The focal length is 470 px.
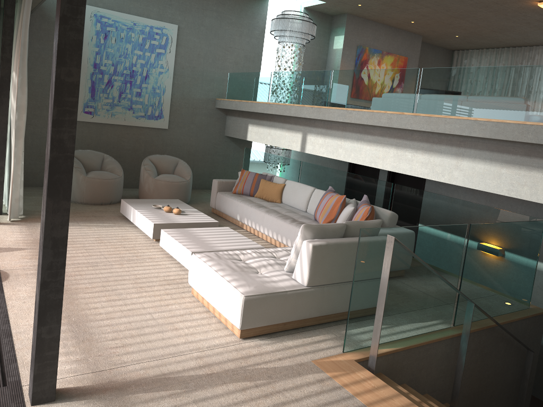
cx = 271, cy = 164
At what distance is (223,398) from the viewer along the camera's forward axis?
284 cm

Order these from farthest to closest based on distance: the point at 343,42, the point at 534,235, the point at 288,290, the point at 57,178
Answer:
1. the point at 343,42
2. the point at 534,235
3. the point at 288,290
4. the point at 57,178

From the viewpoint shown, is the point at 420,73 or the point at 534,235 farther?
the point at 420,73

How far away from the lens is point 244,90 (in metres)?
9.36

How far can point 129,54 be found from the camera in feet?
28.8

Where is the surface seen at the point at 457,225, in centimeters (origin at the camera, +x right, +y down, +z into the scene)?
(165, 54, 415)

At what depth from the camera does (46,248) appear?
2487mm

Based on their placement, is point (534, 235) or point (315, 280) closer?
point (315, 280)

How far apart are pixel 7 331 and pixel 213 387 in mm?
1558

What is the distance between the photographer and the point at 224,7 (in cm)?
972

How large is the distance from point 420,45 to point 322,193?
24.2ft

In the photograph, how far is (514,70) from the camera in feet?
15.7

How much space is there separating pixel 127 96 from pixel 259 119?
2.54 metres

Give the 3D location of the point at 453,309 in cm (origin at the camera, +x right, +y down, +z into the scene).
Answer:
(167, 133, 430)

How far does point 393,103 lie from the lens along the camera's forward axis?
612 centimetres

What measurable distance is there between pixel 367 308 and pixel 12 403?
2441 mm

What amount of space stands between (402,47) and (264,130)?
5242 mm

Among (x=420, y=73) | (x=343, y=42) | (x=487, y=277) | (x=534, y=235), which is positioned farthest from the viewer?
(x=420, y=73)

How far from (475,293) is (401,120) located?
2.20m

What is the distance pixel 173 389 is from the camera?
2875 millimetres

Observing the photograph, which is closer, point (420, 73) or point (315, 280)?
point (315, 280)

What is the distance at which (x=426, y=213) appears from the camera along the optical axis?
6.32 meters

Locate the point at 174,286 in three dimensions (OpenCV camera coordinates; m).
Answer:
(-0.93, 1.18, 4.49)
